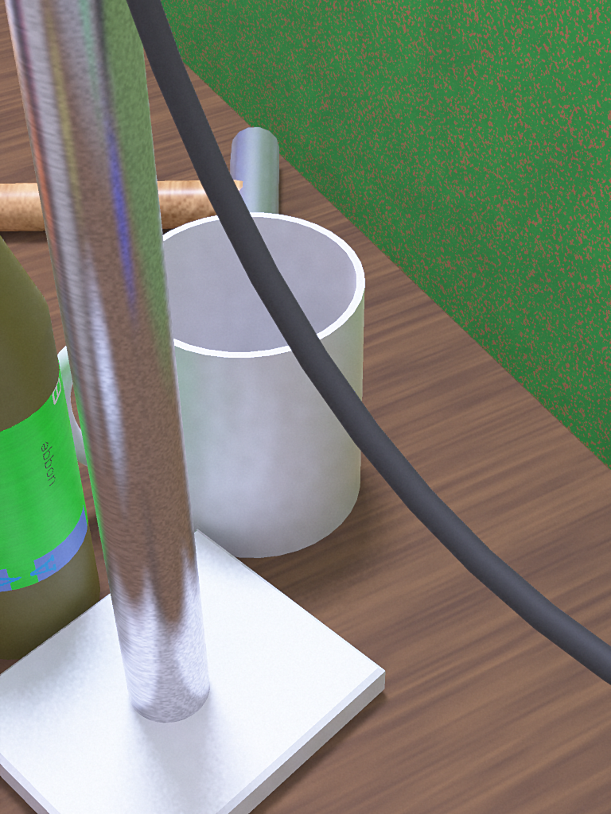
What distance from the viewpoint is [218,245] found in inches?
20.69

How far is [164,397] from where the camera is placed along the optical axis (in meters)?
0.358

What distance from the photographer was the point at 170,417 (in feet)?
1.197

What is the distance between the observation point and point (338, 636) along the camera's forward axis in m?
0.481

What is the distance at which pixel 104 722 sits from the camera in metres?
0.454

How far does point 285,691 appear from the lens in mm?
462

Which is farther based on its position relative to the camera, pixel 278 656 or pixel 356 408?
pixel 278 656

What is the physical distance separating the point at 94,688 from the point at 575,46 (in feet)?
1.098

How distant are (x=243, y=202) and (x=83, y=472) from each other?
0.987ft

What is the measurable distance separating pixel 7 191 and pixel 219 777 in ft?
1.187

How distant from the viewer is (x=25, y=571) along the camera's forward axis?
1.515ft

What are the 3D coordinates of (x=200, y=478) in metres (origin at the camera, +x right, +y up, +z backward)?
(-0.040, -0.027, -0.502)

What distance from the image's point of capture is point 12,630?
18.92 inches

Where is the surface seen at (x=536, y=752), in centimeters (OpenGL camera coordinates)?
(8.1, -12.2, -46.0)

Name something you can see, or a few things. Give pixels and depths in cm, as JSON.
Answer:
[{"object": "mug", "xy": [261, 401], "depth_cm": 47.0}]

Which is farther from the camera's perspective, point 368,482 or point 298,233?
point 368,482

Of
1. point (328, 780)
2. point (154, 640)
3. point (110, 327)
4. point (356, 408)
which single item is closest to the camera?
point (356, 408)
